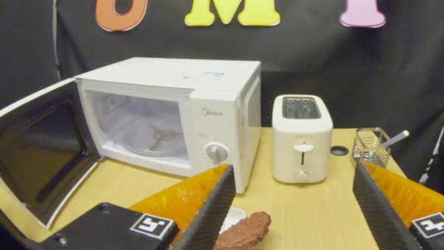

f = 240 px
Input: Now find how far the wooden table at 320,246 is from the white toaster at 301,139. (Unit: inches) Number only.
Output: 9.6
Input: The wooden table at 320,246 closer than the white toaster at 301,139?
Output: Yes
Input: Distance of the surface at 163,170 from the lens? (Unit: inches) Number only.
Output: 21.7
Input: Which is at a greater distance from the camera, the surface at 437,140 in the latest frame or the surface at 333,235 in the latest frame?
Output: surface at 437,140 in the latest frame
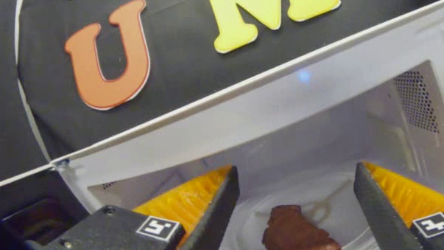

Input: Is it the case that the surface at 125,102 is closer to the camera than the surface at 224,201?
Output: No
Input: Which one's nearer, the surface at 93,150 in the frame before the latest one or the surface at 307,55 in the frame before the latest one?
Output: surface at 93,150 in the frame before the latest one
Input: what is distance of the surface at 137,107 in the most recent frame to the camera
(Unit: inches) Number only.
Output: 23.8
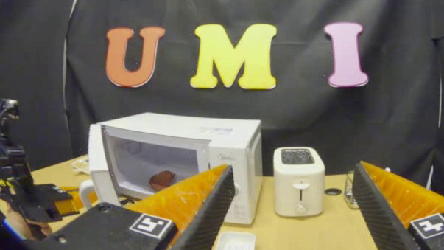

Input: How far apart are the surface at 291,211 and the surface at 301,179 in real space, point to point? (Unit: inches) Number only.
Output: 4.6
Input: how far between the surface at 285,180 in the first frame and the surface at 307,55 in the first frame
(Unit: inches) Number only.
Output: 19.8
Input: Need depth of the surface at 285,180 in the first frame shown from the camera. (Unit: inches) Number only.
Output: 19.7
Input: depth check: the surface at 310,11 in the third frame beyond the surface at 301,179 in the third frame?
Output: Yes
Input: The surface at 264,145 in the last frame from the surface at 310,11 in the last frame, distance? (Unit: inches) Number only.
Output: 25.9
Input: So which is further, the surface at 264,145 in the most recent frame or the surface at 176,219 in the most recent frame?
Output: surface at 264,145 in the most recent frame
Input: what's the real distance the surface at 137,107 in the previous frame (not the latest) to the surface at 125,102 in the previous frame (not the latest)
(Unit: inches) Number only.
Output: 1.5
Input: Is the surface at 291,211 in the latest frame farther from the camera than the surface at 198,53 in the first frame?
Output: No
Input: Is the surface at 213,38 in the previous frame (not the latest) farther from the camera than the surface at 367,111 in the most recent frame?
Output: No
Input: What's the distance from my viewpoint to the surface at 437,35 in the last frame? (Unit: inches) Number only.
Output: 24.2
